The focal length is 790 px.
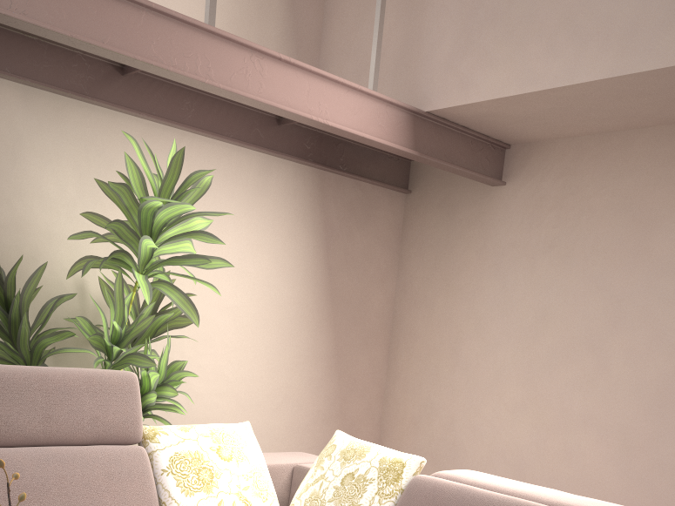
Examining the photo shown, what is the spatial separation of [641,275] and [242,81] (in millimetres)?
1999

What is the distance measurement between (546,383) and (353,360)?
47.1 inches

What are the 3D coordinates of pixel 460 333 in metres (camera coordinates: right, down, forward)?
(0.70, 0.45, 4.55)

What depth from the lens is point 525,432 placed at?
4.11m

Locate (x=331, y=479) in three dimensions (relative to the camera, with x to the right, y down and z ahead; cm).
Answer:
(-2, 82, 282)

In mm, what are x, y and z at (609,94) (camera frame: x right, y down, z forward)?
(1125, -630, 3546)

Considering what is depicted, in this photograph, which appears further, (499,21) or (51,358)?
(499,21)

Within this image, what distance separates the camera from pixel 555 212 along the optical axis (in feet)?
13.9

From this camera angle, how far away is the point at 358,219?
4772 mm

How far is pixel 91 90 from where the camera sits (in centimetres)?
370

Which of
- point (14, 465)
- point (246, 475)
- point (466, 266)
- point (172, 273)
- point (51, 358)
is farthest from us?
point (466, 266)

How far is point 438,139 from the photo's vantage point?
4.17 meters

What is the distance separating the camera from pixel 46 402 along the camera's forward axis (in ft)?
8.36

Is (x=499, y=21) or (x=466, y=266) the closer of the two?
(x=499, y=21)

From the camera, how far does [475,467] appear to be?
4313 millimetres

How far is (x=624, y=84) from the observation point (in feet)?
11.2

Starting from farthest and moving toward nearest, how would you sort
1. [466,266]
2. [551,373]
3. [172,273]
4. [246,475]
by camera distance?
[466,266]
[551,373]
[172,273]
[246,475]

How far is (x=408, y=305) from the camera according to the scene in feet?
16.0

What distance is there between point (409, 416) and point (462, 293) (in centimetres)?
81

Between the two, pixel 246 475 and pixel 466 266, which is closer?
pixel 246 475

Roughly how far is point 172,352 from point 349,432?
1326mm

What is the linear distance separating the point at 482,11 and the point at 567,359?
1649 mm

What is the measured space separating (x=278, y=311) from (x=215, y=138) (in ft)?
3.02
